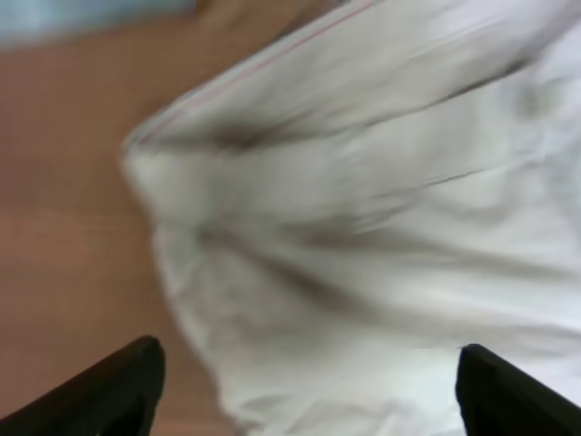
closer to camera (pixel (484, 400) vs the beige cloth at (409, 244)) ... pixel (484, 400)
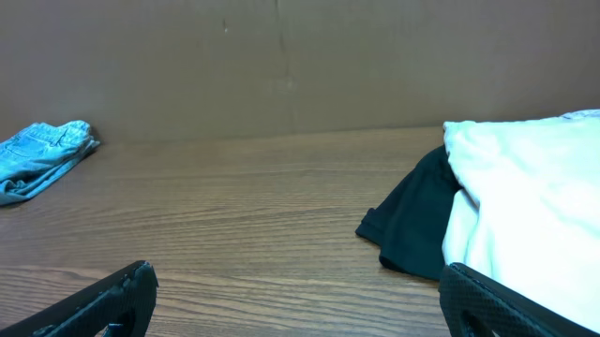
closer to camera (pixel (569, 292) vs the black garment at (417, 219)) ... pixel (569, 292)
